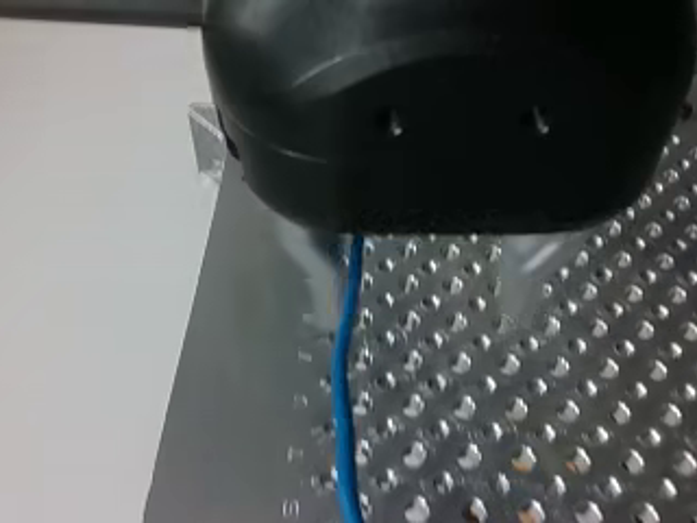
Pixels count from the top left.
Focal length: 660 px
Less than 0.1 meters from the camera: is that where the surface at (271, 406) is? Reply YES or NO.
NO

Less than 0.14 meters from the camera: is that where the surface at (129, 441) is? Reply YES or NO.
NO

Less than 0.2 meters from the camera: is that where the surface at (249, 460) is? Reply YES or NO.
NO

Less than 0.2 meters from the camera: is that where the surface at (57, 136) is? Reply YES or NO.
NO

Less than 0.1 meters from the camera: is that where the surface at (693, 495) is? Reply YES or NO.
NO

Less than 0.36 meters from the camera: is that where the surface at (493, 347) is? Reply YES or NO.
YES

